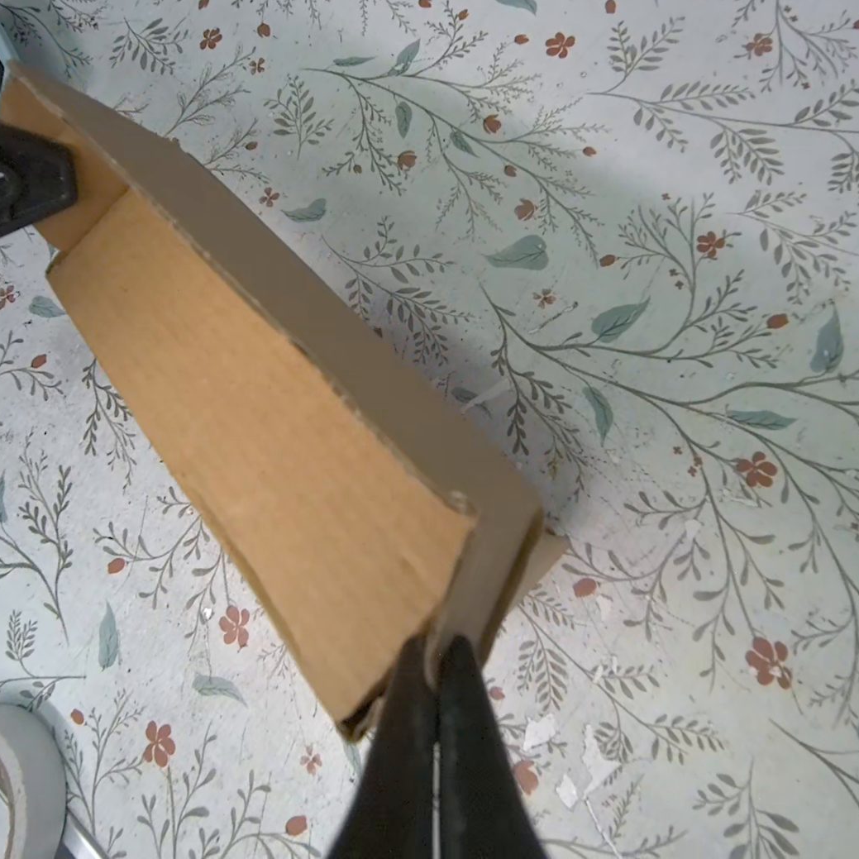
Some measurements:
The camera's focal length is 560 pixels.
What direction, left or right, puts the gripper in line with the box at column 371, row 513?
Left.

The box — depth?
0.115 metres.

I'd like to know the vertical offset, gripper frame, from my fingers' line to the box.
0.009 metres up.

